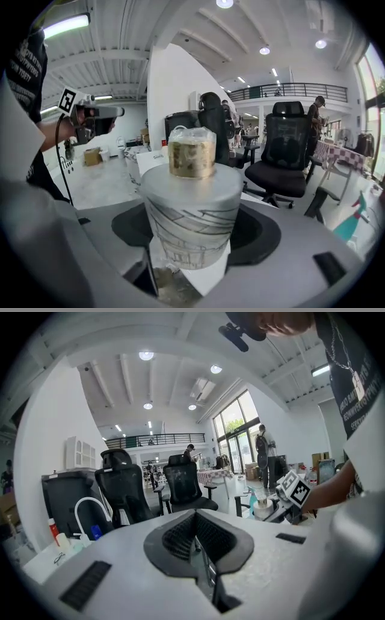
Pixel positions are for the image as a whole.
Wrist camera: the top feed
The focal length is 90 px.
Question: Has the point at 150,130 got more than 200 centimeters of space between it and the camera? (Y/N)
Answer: N.

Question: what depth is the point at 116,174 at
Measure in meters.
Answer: 2.210 meters.

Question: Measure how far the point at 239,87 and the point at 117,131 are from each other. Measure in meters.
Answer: 9.695 meters.

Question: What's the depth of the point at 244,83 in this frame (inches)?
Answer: 243.1 inches.

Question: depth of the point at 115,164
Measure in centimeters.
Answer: 294.7 centimeters.

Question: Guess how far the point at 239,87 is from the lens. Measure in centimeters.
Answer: 646.6 centimeters.

